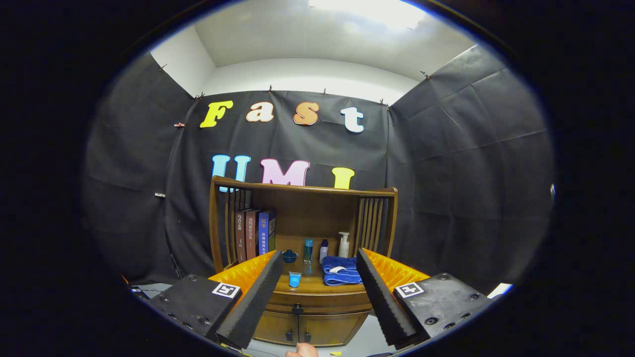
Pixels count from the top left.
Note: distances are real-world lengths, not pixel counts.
[request] How distant is the spot at 369,179 from the spot at 341,212?
[reply] approx. 441 mm
[request] In terms of distance from the camera, by what margin does the spot at 233,136 exceed the spot at 290,302?
[reply] approx. 664 mm
[request] camera to the spot at 349,266 distance pls
[reply] approx. 513 mm
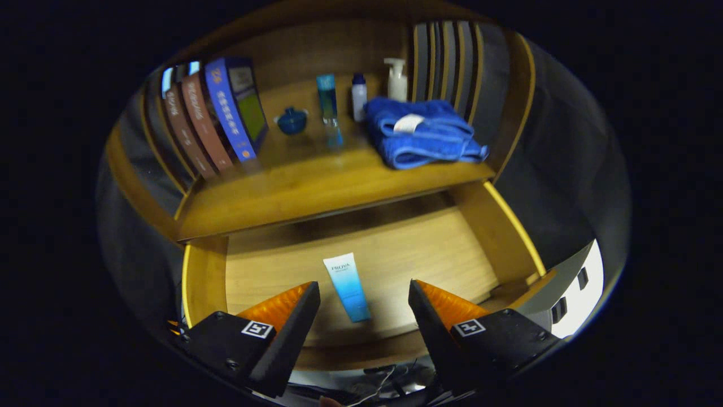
[request] How distant is the spot at 388,246 from the spot at 371,156?
[reply] approx. 167 mm
[request] In terms of distance from the camera, by what margin does the spot at 277,135 exceed the spot at 405,292?
[reply] approx. 115 mm
[request] camera to the spot at 371,156 distance pls
[reply] approx. 279 mm
